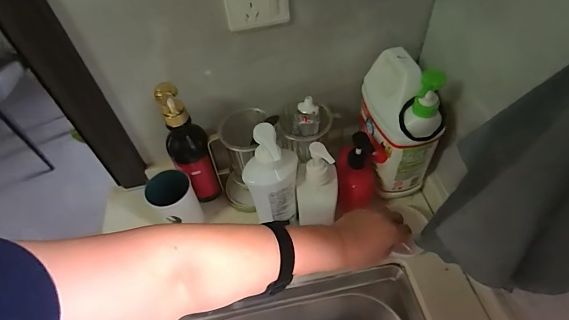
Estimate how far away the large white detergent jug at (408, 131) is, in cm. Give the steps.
Edges: (401, 46), (401, 196)
Real size ≈ 23.5 cm
Size in pixels = 196 − 46 = 150 px
Focal length ≈ 350 px
Distance = focal length × real size ÷ size in pixels = 350 × 23.5 ÷ 150 = 54.8 cm
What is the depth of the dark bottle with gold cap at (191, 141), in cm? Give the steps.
Edges: (169, 82), (200, 202)
Real size ≈ 19.6 cm
Size in pixels = √((200 − 169)² + (202 − 82)²) = 124 px
Distance = focal length × real size ÷ size in pixels = 350 × 19.6 ÷ 124 = 55.3 cm
